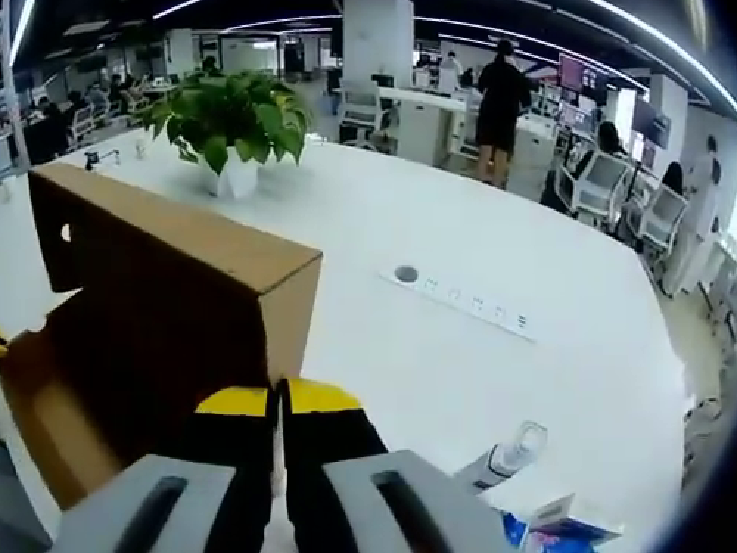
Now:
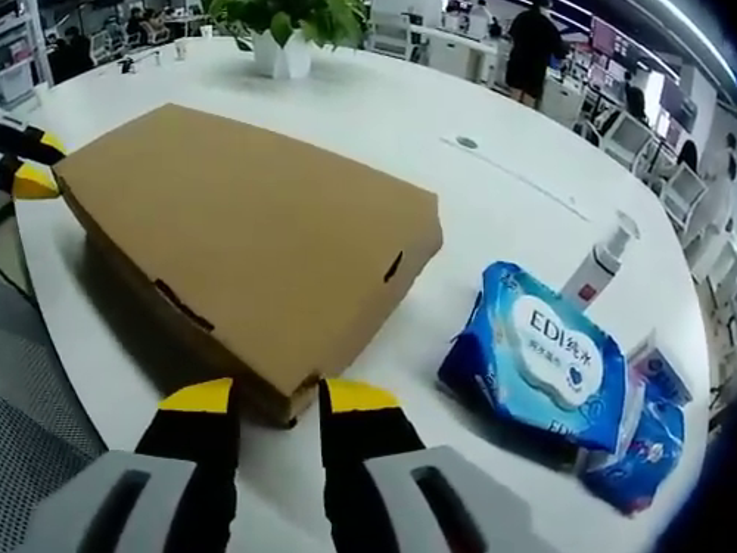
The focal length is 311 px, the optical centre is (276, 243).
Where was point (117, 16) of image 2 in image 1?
[100, 82]
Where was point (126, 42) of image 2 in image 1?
[107, 109]
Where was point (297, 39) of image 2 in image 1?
[234, 161]
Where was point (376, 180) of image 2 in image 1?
hidden
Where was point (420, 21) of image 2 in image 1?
[391, 82]
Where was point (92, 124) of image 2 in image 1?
hidden
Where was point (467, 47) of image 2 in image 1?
[437, 107]
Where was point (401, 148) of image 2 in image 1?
[326, 299]
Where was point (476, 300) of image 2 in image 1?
hidden
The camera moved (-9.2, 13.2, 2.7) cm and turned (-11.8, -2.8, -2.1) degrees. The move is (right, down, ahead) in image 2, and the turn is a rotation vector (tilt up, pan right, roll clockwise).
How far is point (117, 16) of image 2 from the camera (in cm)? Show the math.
Same point in image 1: (100, 82)
Lens distortion: too large to triangulate
Depth by eye ≈ 442.9 cm
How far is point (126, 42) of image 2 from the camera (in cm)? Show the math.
Same point in image 1: (107, 109)
Lens distortion: too large to triangulate
Depth by eye ≈ 470.6 cm
